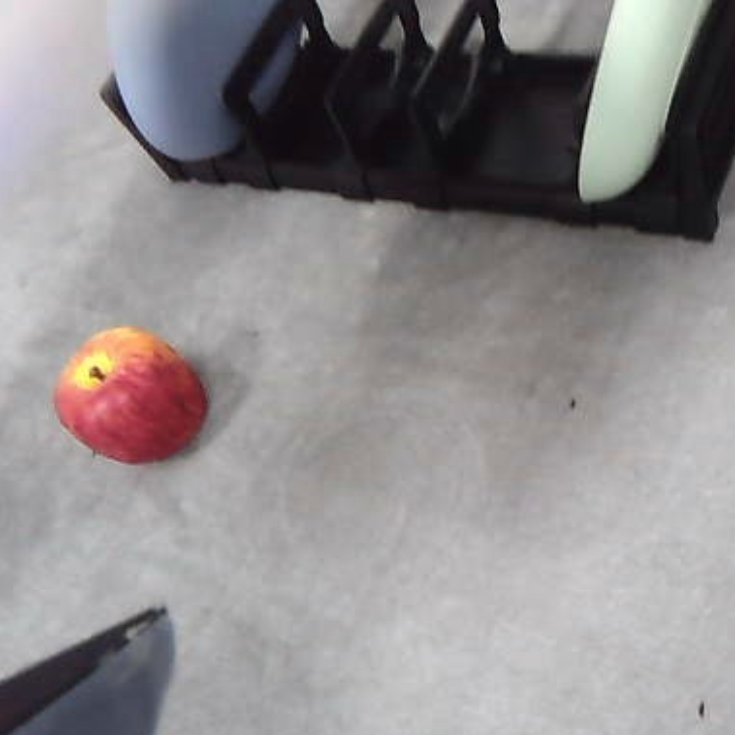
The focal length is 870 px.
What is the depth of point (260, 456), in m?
0.50
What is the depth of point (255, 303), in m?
0.55
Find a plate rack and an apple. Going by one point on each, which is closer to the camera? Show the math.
Plate rack: pixel (462, 117), depth ≈ 53.4 cm
Apple: pixel (132, 394), depth ≈ 46.8 cm
Compare the depths: 46.8 < 53.4
Closer: apple
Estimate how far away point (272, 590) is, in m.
0.45
